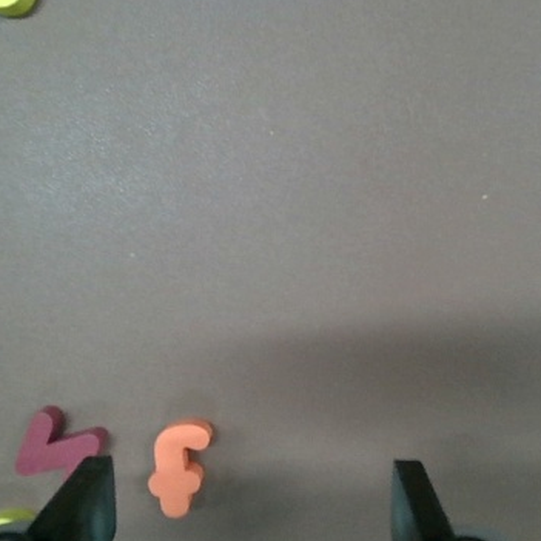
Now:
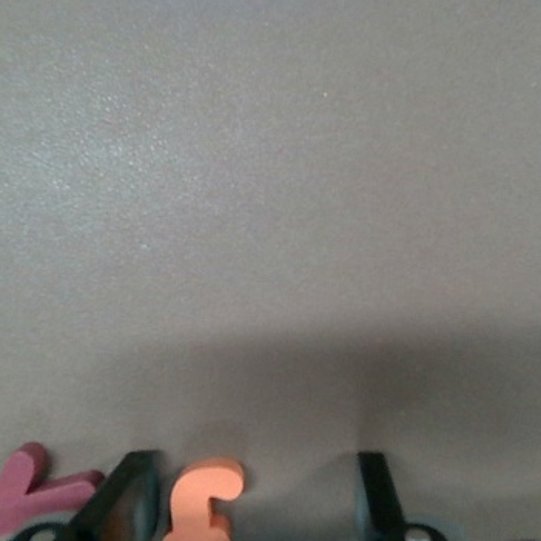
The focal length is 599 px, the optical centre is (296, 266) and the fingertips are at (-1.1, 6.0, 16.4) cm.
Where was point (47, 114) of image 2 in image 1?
[56, 153]
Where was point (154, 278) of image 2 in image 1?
[141, 279]
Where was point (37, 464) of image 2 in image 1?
[55, 422]
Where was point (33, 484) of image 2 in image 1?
[52, 437]
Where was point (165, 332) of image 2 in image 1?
[150, 321]
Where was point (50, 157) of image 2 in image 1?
[59, 187]
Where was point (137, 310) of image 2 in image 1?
[128, 305]
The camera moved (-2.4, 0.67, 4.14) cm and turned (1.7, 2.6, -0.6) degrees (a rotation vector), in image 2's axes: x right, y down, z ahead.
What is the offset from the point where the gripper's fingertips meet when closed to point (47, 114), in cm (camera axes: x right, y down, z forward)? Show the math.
In image 1: (56, 153)
Lens distortion: small
Without the rotation = (56, 153) rotated by (-1.7, -2.6, 0.6) degrees = (26, 167)
Disparity in y = 167 - 114 = 53 px
Pixels from centre = 167 - 266 = -99 px
Depth = (focal length * move down - pixels from centre * move ahead) / disparity = (599 * 0.67 - (-99) * 4.14) / 53 = (401.33 - (-409.86)) / 53 = 811.19 / 53 = 15.3 cm
Right of the camera = (x - centre x) * depth / focal length = (47 - 296) * 15.3 / 599 = -6.4 cm
Down from the camera = (y - centre y) * depth / focal length = (114 - 266) * 15.3 / 599 = -3.9 cm
From the fingertips = (right, down, depth) - fingertips = (-6.4, -3.9, 15.3) - (-1.1, 6.0, 16.4) = (-5.3, -9.9, -1.1) cm
Would the fingertips close on that exact spot? no
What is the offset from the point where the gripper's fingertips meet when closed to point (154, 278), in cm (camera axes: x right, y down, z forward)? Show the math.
In image 1: (141, 279)
Lens distortion: small
Without the rotation = (141, 279) rotated by (-1.7, -2.6, 0.6) degrees = (111, 295)
Disparity in x = 111 - 154 = -43 px
Pixels from centre = 111 - 296 = -185 px
Depth = (focal length * move right - pixels from centre * move ahead) / disparity = (599 * (-2.4) - (-185) * 4.14) / (-43) = (-1437.6 - (-765.9)) / (-43) = -671.7 / (-43) = 15.6 cm
Right of the camera = (x - centre x) * depth / focal length = (154 - 296) * 15.6 / 599 = -3.7 cm
Down from the camera = (y - centre y) * depth / focal length = (278 - 266) * 15.6 / 599 = 0.3 cm
From the fingertips = (right, down, depth) - fingertips = (-3.7, 0.3, 15.6) - (-1.1, 6.0, 16.4) = (-2.6, -5.7, -0.8) cm
Would the fingertips close on that exact spot? no
